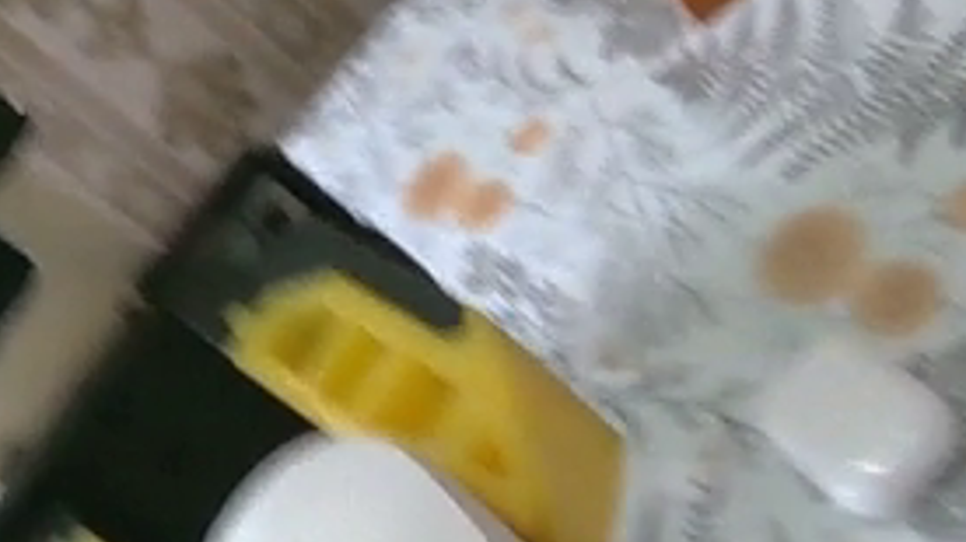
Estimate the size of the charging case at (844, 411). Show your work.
Physical span ≈ 5.7 cm
Endpoints: (788, 361), (928, 488)
Span in pixels = √((928 - 788)² + (488 - 361)²) = 189 px
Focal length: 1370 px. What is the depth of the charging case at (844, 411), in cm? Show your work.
Distance = focal length × physical span / span in pixels = 1370 × 5.7 / 189 = 41.3 cm
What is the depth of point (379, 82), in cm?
75.5
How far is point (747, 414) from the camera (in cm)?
46.6
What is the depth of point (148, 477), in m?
0.213
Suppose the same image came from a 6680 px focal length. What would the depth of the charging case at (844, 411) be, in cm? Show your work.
Distance = focal length × physical span / span in pixels = 6680 × 5.7 / 189 = 201.5 cm
